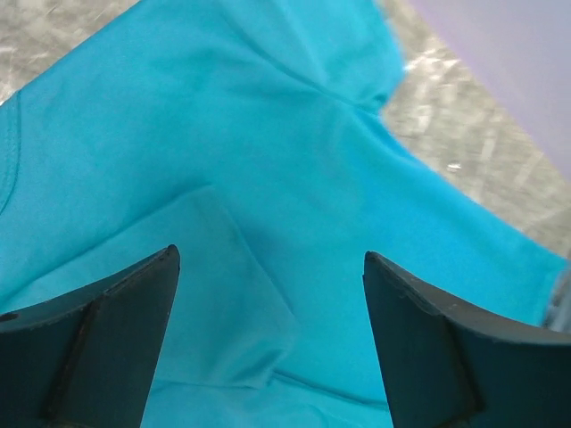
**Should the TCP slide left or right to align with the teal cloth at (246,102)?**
left

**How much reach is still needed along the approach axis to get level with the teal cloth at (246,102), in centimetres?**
14.0

